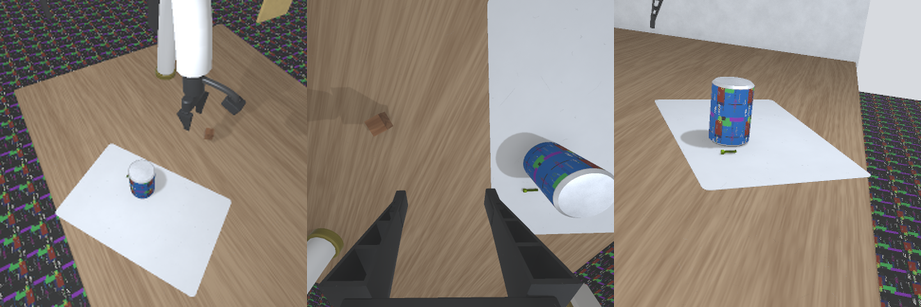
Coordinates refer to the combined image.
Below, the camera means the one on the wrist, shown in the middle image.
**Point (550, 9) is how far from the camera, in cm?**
Maybe 24.1cm.

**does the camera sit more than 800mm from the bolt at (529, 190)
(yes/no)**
No.

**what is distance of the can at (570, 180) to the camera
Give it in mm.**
I'd say 215mm.

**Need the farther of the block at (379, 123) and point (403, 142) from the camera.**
Farther: point (403, 142)

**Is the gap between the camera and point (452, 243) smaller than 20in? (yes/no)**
Yes.

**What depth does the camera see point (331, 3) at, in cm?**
22.0cm.

